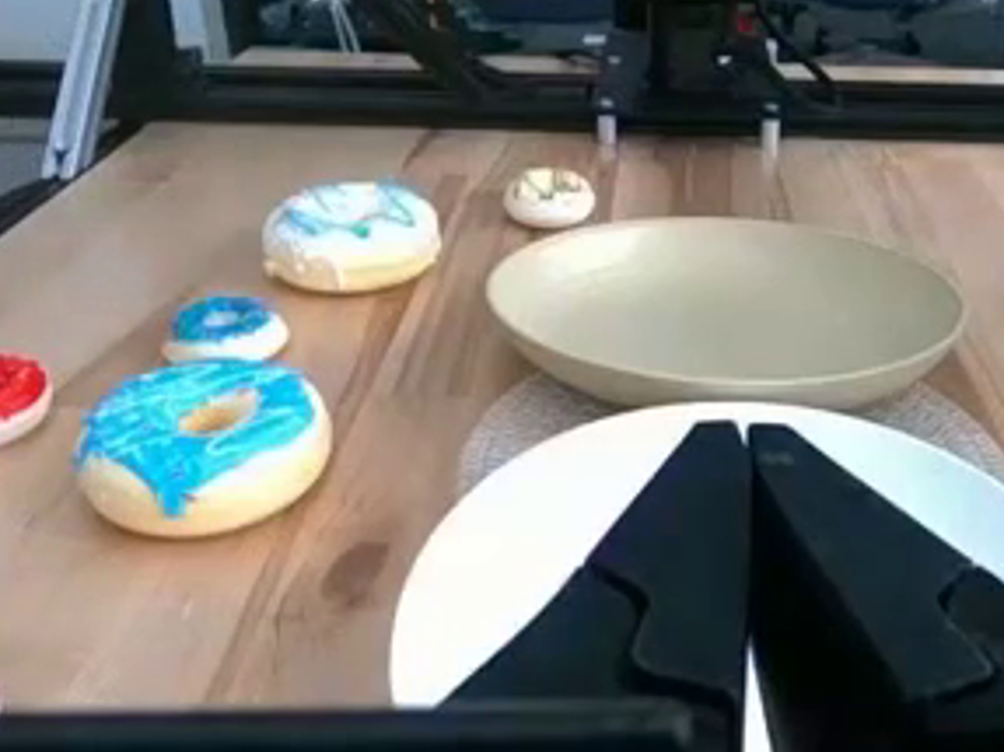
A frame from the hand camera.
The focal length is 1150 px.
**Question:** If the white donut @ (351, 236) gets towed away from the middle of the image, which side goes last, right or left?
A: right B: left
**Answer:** A

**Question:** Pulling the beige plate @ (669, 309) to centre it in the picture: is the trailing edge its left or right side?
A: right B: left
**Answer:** A

